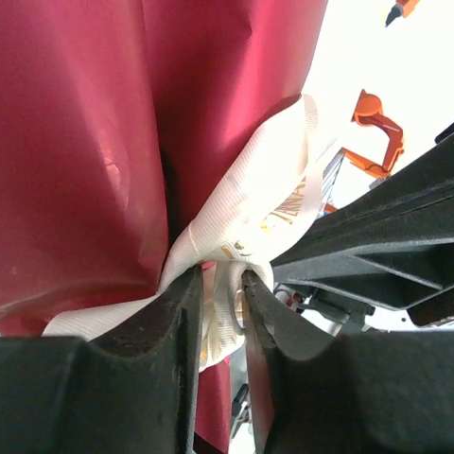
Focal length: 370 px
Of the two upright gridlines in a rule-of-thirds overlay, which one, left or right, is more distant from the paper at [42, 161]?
right

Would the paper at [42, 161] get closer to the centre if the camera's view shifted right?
no

